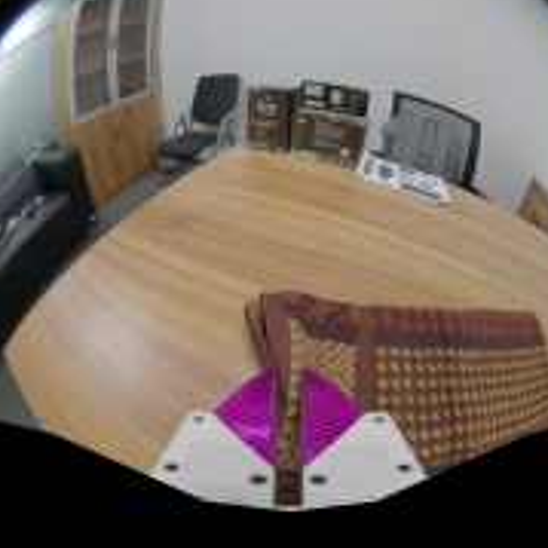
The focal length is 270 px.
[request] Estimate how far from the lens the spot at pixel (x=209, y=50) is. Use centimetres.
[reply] 135.2cm
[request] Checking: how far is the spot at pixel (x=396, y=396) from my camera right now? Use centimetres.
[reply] 18.0cm
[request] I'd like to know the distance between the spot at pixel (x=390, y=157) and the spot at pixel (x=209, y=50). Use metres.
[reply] 1.563m
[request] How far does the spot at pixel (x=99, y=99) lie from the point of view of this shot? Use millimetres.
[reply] 1266mm
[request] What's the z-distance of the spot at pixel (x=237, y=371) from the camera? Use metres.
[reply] 0.215m
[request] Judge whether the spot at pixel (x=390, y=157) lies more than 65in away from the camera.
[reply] No
